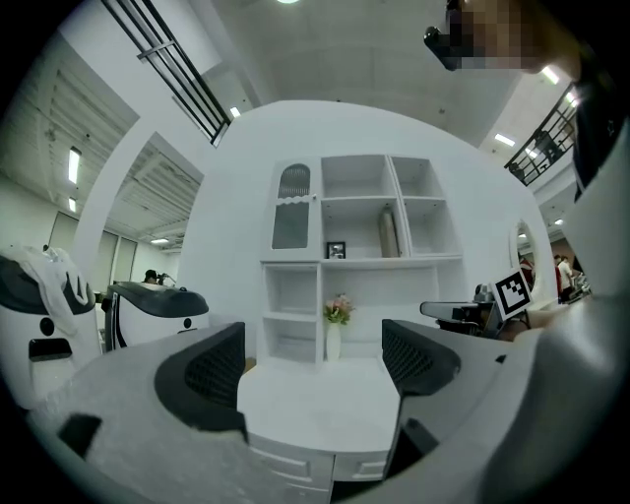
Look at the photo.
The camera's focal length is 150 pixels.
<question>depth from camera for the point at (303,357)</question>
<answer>The distance from the camera to the point at (303,357) comes out to 68.5 cm.</answer>
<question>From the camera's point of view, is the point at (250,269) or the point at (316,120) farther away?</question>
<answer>For the point at (316,120) versus the point at (250,269), the deeper object is the point at (316,120).</answer>
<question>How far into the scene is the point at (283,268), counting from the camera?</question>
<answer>The depth of the point at (283,268) is 74.5 cm.</answer>
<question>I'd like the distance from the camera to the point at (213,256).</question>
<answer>The point at (213,256) has a depth from the camera of 107.5 cm.</answer>
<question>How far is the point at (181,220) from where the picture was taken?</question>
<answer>In this image, the depth of the point at (181,220) is roughly 293.0 cm.</answer>
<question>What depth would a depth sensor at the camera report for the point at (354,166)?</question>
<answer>The camera depth at the point at (354,166) is 87.2 cm.</answer>
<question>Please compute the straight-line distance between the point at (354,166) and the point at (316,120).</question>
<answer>The segment joining the point at (354,166) and the point at (316,120) has a length of 101.3 cm.</answer>
